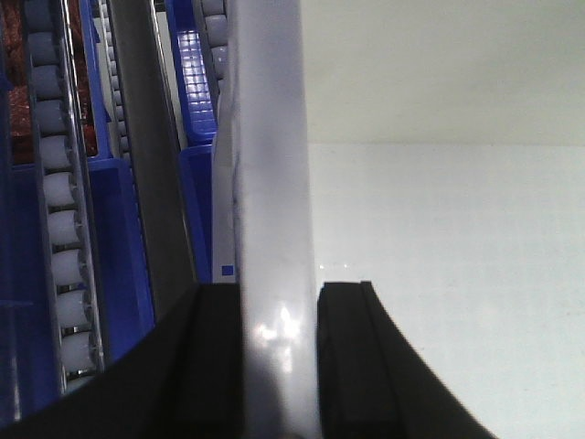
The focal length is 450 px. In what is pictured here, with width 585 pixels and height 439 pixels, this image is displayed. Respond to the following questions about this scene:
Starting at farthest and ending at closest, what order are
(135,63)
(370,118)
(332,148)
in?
(135,63)
(332,148)
(370,118)

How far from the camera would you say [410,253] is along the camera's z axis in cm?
31.8

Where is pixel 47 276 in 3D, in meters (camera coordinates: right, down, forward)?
(-0.191, 0.064, 0.379)

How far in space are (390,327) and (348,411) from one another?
2.6 centimetres

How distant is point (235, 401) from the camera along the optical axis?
0.08m

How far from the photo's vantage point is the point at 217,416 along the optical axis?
7.2 cm

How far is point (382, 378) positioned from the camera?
0.08 metres

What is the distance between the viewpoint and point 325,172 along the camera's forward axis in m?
0.32

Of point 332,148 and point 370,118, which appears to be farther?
point 332,148

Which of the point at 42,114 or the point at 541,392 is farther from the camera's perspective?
the point at 42,114

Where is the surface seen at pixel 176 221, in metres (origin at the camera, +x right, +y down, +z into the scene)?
(-0.080, 0.018, 0.356)

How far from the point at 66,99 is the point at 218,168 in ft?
0.81

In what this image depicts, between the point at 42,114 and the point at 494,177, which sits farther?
the point at 42,114

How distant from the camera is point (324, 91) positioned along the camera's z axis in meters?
0.25

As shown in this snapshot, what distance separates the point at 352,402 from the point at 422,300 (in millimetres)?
260

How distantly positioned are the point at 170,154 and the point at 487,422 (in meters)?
0.30

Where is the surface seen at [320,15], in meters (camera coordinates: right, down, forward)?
(0.016, -0.073, 0.181)

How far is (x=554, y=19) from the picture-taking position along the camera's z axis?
20.4 cm

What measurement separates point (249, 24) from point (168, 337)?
7.4 cm

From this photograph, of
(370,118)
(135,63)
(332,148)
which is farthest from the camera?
(135,63)

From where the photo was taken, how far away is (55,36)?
1.436ft

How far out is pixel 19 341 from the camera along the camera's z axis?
0.36 meters
